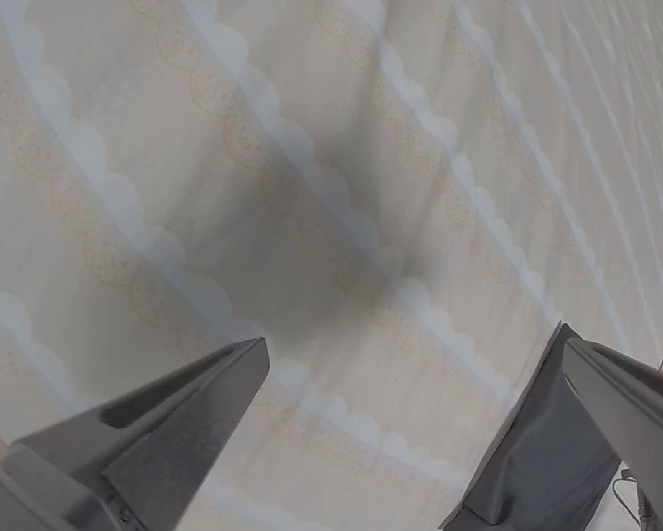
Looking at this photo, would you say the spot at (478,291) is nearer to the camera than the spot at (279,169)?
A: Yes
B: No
B
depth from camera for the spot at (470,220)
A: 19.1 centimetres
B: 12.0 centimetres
A
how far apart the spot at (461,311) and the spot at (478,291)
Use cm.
1.9 centimetres.
